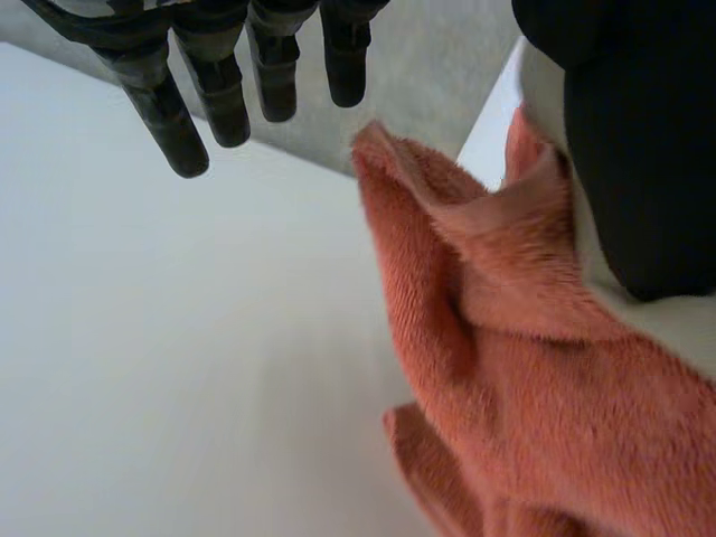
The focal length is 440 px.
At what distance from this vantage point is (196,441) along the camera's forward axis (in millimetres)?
308

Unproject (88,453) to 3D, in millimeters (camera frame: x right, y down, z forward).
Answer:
(-174, 117, 280)

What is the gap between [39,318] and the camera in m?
0.33

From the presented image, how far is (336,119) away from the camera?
57.3cm

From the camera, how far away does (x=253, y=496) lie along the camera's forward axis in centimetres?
29.7

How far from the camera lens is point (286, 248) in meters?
0.47

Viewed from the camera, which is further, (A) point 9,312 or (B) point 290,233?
(B) point 290,233

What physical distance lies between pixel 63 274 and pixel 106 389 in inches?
4.51

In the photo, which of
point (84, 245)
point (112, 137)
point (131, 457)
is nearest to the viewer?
point (131, 457)

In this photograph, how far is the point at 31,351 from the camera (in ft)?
1.01

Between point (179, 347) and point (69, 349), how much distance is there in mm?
75

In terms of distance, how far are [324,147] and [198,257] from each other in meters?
0.25

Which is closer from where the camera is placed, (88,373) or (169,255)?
(88,373)

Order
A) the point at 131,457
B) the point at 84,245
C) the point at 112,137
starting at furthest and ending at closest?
the point at 112,137
the point at 84,245
the point at 131,457

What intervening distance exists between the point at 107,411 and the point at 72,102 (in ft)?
1.26

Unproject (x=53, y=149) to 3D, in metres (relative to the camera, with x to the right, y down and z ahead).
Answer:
(-0.312, -0.126, 0.444)

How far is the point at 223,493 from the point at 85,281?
0.21 m

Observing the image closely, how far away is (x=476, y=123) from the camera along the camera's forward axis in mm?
579

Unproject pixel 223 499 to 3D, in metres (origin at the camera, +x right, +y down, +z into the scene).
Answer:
(-0.090, 0.151, 0.289)

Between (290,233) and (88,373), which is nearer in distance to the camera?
(88,373)

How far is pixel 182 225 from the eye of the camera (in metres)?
0.44

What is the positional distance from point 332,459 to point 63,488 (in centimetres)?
17.4

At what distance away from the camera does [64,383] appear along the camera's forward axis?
0.994 feet
